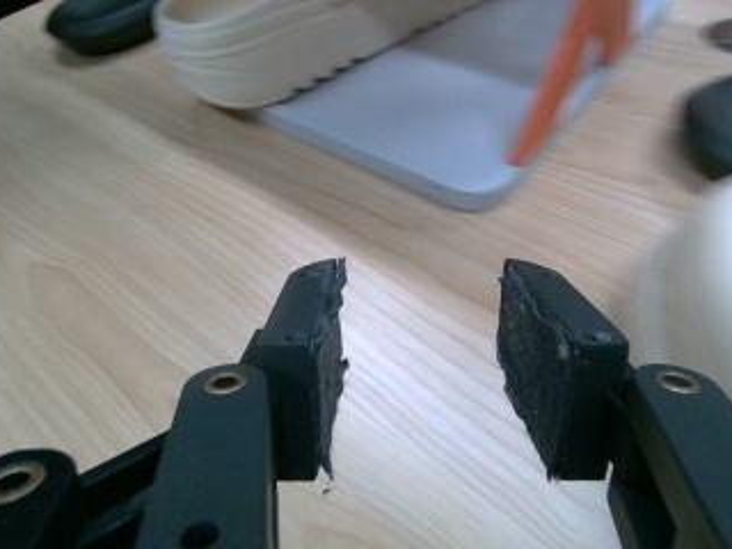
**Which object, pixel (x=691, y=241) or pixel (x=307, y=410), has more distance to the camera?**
pixel (x=691, y=241)

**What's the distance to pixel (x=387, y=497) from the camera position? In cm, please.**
17.1 centimeters

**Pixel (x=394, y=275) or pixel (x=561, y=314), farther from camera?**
pixel (x=394, y=275)

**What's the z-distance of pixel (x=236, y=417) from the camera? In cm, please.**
6.4 centimeters

